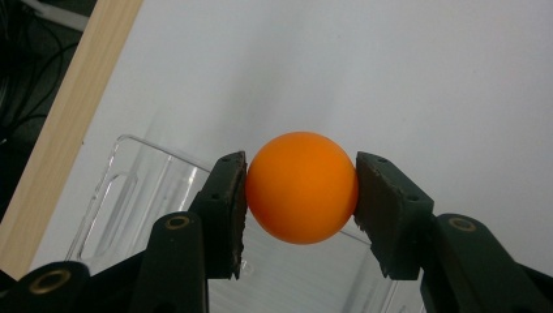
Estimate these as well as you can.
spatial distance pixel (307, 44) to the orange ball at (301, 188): 25.1 cm
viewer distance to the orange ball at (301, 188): 7.8 cm
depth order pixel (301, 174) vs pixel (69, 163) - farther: Pixel (69, 163)
